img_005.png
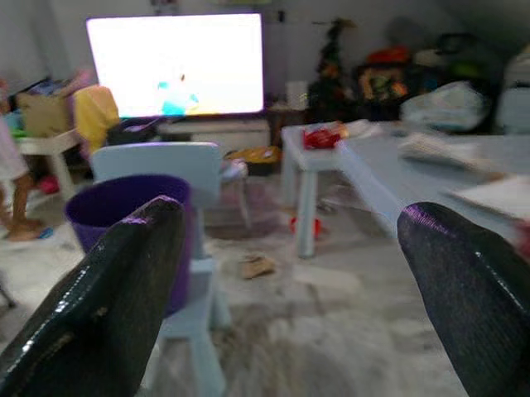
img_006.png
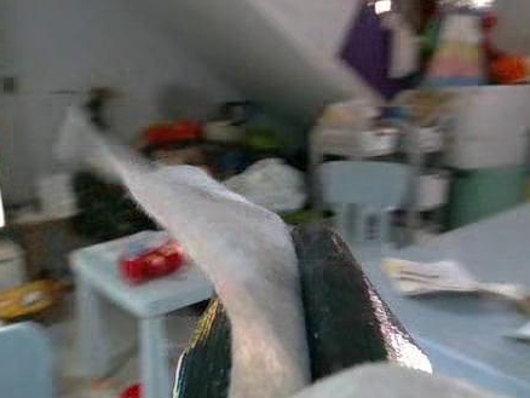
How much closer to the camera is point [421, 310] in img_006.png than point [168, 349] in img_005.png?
48.9 cm
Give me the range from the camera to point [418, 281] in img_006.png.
61.5 cm
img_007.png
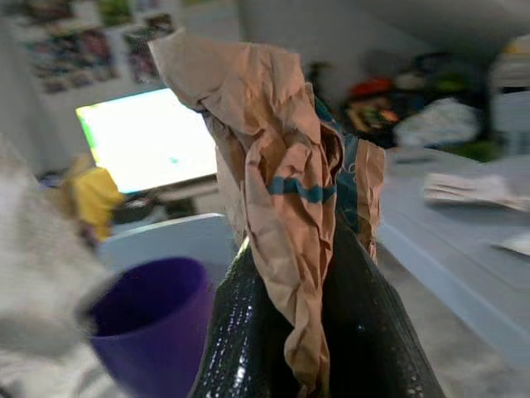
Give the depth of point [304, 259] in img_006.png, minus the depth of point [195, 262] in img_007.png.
-71.6 cm
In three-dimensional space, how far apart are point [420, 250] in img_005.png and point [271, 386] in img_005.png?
99.4 cm
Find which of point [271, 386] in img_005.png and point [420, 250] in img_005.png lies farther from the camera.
Point [271, 386] in img_005.png
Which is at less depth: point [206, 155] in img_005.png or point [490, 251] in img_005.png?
Point [490, 251] in img_005.png
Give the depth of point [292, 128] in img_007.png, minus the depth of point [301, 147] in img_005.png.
-132.0 cm
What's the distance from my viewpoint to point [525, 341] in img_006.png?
50.1 cm
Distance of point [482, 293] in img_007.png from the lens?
28.7 cm
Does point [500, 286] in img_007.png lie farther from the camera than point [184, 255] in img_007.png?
No
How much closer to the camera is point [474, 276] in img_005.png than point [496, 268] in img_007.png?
24.6 cm
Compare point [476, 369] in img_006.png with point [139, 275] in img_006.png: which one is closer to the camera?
Point [476, 369] in img_006.png
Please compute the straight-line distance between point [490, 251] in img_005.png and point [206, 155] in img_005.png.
90.9 cm
